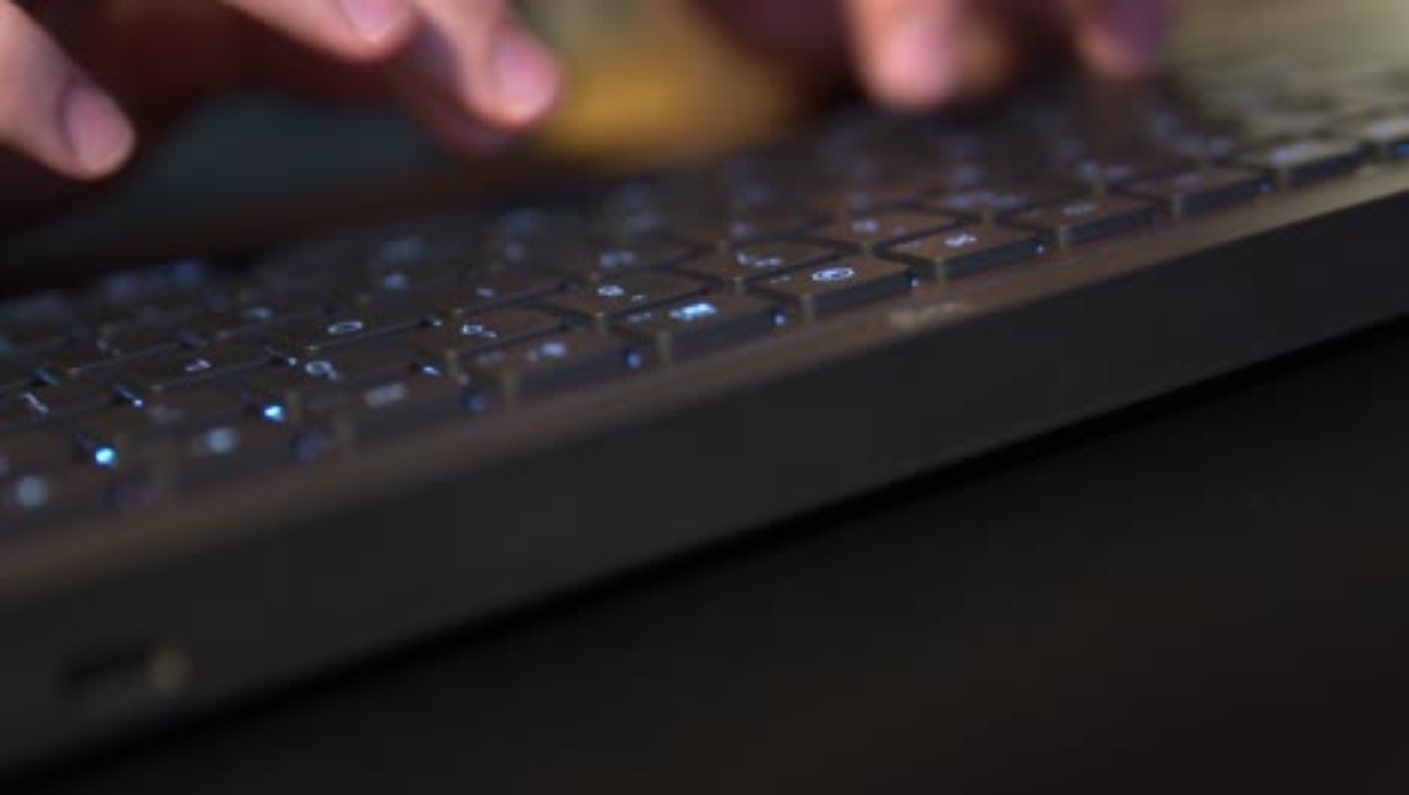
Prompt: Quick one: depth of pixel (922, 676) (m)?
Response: Close to 0.201 m.

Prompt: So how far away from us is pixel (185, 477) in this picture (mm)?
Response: Roughly 186 mm from the viewpoint.

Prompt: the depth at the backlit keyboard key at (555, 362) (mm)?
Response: Roughly 203 mm.

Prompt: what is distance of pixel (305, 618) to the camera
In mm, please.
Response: Looks like 180 mm.

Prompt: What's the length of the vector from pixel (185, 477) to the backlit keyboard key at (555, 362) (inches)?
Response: 1.5 in

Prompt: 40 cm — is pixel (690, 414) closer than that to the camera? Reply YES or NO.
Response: YES

